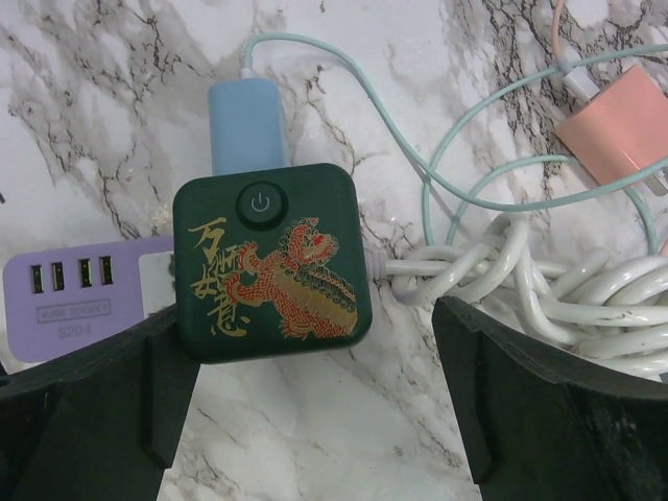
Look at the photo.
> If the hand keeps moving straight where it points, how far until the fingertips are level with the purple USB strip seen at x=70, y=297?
Approximately 20 mm
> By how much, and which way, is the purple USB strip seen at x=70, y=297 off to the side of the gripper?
112 mm to the left
